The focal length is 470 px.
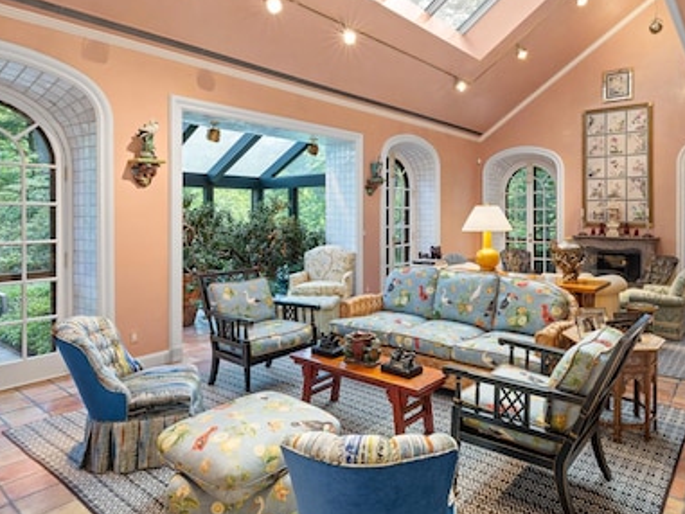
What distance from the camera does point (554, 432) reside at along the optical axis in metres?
2.12

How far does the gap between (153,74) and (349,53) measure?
2.13 metres

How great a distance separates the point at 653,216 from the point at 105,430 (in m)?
7.48

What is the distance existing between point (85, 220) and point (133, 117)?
1000 mm

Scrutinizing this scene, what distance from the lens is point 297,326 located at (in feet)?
14.0

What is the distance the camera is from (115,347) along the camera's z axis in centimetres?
320

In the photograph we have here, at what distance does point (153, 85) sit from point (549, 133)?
625 cm

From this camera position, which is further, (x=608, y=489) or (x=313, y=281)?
(x=313, y=281)

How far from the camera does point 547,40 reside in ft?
20.8

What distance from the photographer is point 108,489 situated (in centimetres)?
272

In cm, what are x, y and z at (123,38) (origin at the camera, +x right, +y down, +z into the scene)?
(-190, -195, 429)

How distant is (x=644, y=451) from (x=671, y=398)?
1061mm

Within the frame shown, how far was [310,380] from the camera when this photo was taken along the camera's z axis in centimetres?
341

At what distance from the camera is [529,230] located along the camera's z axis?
842 centimetres

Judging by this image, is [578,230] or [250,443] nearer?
[250,443]

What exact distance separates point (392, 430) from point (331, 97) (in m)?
4.26

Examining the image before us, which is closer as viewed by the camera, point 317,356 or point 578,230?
point 317,356

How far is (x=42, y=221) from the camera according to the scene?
14.6 ft

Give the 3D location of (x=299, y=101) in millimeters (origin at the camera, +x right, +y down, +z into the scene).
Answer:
(-485, -1889, 5638)

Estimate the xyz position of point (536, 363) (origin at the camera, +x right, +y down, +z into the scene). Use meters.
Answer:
(1.36, 0.73, 3.19)

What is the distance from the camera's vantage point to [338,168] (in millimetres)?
6606

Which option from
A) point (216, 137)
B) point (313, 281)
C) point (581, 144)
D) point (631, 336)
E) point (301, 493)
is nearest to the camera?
point (301, 493)

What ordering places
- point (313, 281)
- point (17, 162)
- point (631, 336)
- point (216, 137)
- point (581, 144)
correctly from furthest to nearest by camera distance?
point (581, 144) > point (313, 281) > point (216, 137) > point (17, 162) > point (631, 336)
